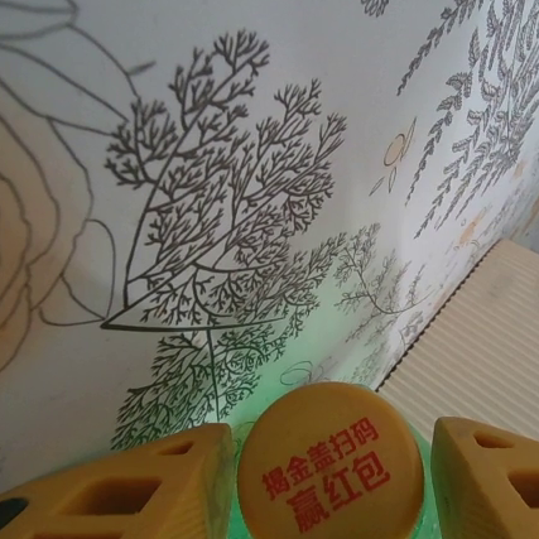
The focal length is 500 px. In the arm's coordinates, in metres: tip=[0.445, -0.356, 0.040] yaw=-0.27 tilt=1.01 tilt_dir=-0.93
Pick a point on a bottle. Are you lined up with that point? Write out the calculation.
Bottle: pixel (335, 479)
Going straight down, the gripper lands at: (332, 444)
Gap right in the picture ≈ -0.006 m
Gap up in the picture ≈ 0.007 m (measured parallel to the ground, though from here the point appears below the landing spot)
Picture right, in the arm's axes = (cos(yaw), sin(yaw)) = (cos(-0.27), sin(-0.27)) = (0.964, -0.267)
Picture up, in the arm's axes = (-sin(yaw), cos(yaw)) = (0.267, 0.964)
Move = gap right × picture right + gap up × picture up = -0.006 × (0.964, -0.267) + 0.007 × (0.267, 0.964) = (-0.004, 0.008) m
New position = tip + move = (0.445, -0.356) + (-0.004, 0.008) = (0.441, -0.348) m
Distance to move = √((-0.004)² + 0.008²) = 0.009 m
Lined up (within 0.02 m)? 0.009 < 0.02, so yes
